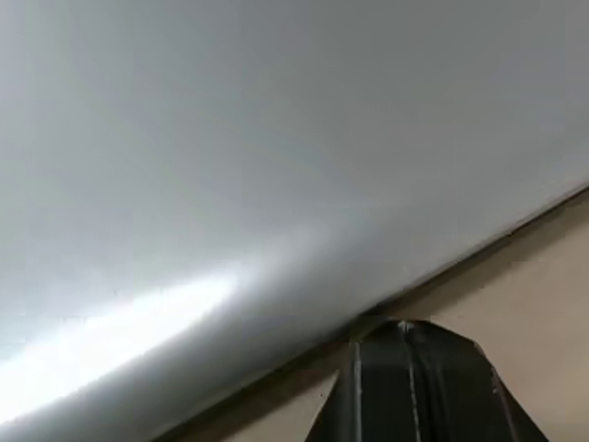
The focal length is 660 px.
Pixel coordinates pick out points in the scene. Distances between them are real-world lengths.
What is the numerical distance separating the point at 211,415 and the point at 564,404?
51 millimetres

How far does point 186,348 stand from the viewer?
8.7 cm

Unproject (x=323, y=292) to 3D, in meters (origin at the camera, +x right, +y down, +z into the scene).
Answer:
(0.004, 0.010, 0.091)

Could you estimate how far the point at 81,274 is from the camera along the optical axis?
0.289ft

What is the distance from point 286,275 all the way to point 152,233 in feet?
0.061

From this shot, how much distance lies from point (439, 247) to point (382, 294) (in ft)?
0.039

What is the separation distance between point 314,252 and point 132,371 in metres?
0.029

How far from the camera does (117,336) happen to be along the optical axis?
0.281 ft

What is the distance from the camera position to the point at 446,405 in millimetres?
68

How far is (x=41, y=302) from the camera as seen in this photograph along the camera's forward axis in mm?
87

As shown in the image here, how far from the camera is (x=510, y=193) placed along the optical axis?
0.101 metres

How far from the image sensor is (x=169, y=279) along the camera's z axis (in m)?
0.089

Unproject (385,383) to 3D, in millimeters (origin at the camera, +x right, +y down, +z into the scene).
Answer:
(10, 18, 71)

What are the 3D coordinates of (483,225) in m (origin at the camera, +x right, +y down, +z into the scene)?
(0.029, 0.001, 0.100)

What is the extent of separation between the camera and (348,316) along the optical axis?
0.092 m

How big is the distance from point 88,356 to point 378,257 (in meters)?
0.041

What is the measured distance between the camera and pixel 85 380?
0.278 feet
